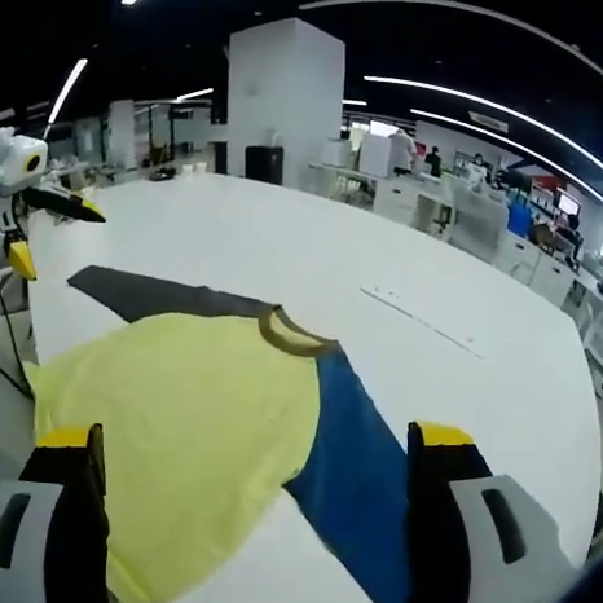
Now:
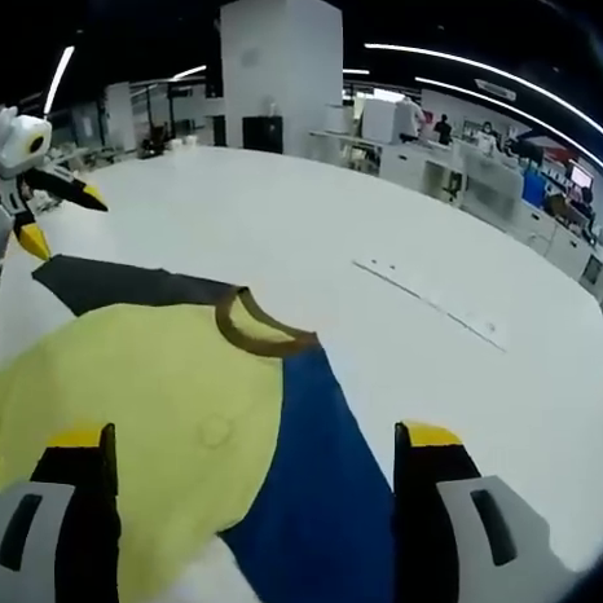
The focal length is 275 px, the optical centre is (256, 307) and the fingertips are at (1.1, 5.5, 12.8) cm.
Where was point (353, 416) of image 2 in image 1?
[372, 402]
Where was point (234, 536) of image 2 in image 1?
[296, 487]
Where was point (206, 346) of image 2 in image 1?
[253, 348]
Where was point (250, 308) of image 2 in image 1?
[285, 321]
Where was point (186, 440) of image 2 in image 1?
[248, 419]
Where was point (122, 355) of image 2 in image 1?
[182, 354]
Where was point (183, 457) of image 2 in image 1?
[246, 432]
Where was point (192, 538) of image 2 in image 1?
[264, 492]
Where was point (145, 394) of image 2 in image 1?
[208, 384]
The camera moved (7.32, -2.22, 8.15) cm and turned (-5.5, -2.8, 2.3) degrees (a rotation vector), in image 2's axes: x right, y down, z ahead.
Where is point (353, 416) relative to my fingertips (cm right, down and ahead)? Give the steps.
Match in image 1: (372, 402)
Lens distortion: large, but it mostly cancels out here
Without the rotation = (372, 402) rotated by (5.5, 2.8, -2.3) degrees = (388, 370)
Parallax in y = 370 - 416 = -46 px
Pixels from centre = 370 - 307 = 63 px
Depth = (focal length × move down - pixels from centre × move ahead) / parallax = (275 × (-2.22) - 63 × 8.15) / (-46) = (-610.5 - 513.45) / (-46) = -1123.95 / (-46) = 24.4 cm
Right of the camera ≈ 9.6 cm
Down from the camera ≈ 10.7 cm
From the fingertips = (right, down, depth) - fingertips = (9.6, 10.7, 24.4) - (1.1, 5.5, 12.8) = (8.5, 5.2, 11.6) cm
Is that point where the fingertips would close? no
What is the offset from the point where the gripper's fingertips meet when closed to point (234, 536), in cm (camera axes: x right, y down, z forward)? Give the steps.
Match in image 1: (296, 487)
Lens distortion: too large to triangulate
Depth ≈ 15.5 cm
Right of the camera ≈ -1.6 cm
Down from the camera ≈ 17.6 cm
From the fingertips = (right, down, depth) - fingertips = (-1.6, 17.6, 15.5) - (1.1, 5.5, 12.8) = (-2.7, 12.1, 2.7) cm
Is that point where the fingertips would close? no
